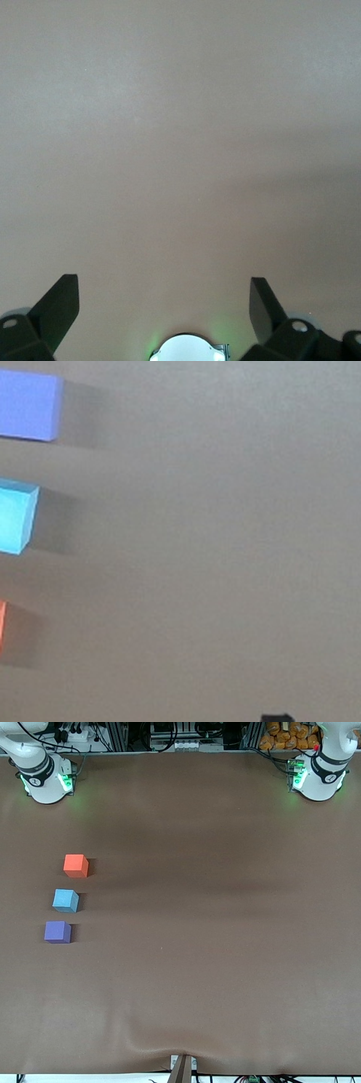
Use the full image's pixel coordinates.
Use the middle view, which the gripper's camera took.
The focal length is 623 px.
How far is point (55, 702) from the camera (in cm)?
68.7
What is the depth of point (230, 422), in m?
0.63
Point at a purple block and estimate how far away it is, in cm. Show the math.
Position in the image: (24, 405)
Edge pixels: (20, 438), (28, 373)
Apparent size = √((28 − 20)² + (438 − 373)²) = 65 px
True size ≈ 6.0 cm
Depth = focal length × true size / apparent size = 623 × 6.0 / 65 = 57.5 cm
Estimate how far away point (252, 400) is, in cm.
62.7
